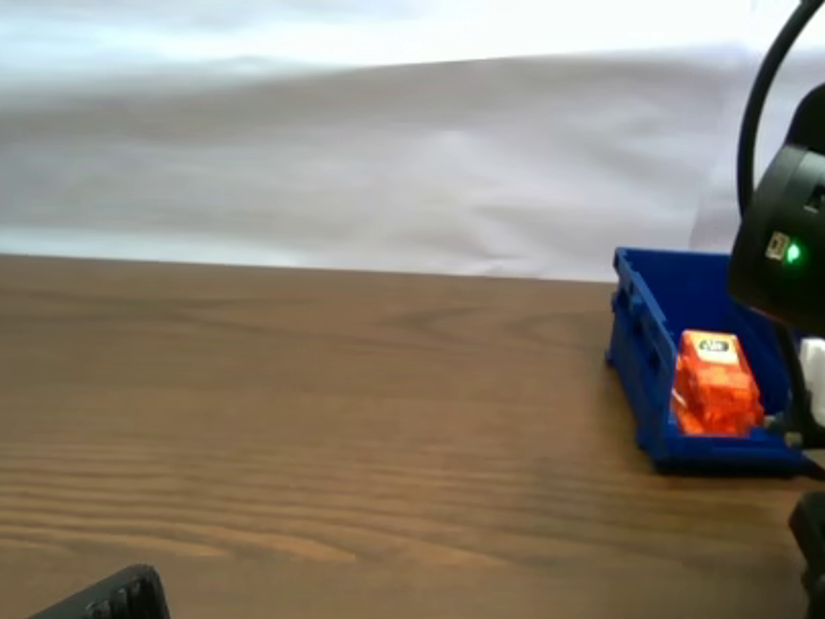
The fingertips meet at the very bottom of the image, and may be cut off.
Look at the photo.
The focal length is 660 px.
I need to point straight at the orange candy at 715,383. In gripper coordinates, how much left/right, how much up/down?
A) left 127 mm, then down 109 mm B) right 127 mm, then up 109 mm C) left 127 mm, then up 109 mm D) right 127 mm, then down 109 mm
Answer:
D
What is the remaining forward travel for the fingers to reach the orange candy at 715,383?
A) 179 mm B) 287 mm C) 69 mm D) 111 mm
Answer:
B
